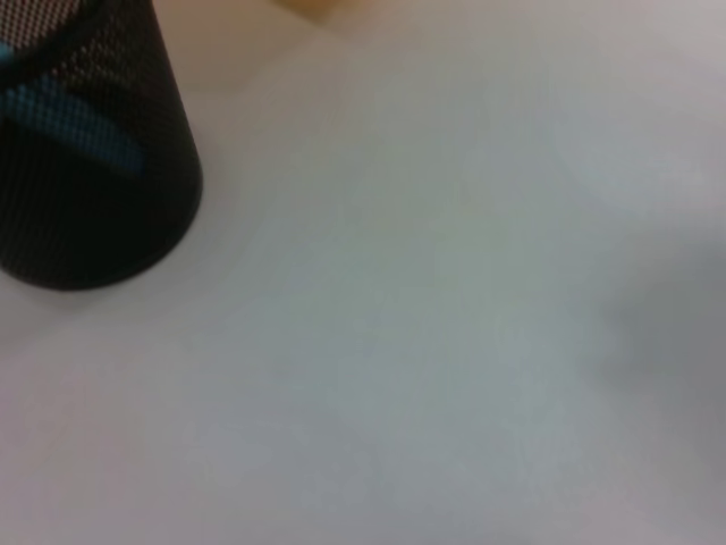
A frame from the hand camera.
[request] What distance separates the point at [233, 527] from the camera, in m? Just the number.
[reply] 0.205
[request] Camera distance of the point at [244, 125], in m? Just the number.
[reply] 0.262
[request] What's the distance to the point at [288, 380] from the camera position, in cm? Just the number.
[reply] 22.3
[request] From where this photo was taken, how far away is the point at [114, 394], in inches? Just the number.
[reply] 8.6
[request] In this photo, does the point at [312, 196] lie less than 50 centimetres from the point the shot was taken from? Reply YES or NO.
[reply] YES.
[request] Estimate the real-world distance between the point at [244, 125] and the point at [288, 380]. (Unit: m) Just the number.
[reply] 0.101
